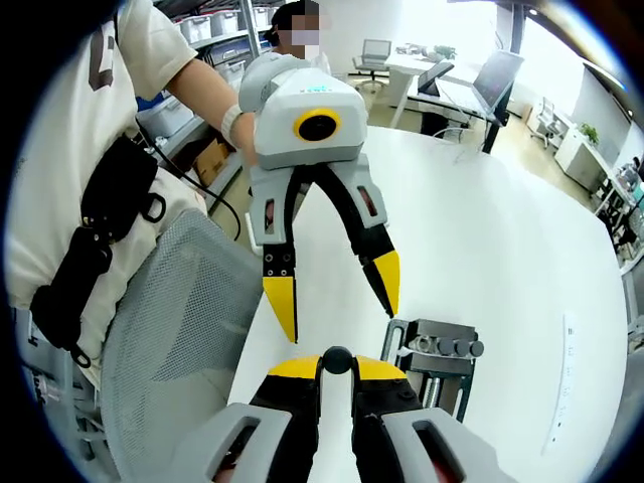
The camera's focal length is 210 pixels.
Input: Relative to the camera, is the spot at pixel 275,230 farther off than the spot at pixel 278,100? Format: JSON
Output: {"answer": true}
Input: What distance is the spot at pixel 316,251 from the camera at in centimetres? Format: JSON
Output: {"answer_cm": 33.4}
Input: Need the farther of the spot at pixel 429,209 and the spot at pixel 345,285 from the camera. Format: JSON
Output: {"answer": "spot at pixel 429,209"}
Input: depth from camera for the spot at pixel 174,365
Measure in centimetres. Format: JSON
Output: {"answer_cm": 22.3}
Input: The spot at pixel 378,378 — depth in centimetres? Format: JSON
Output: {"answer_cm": 8.0}
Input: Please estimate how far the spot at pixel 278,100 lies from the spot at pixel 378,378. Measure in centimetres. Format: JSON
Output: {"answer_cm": 14.4}
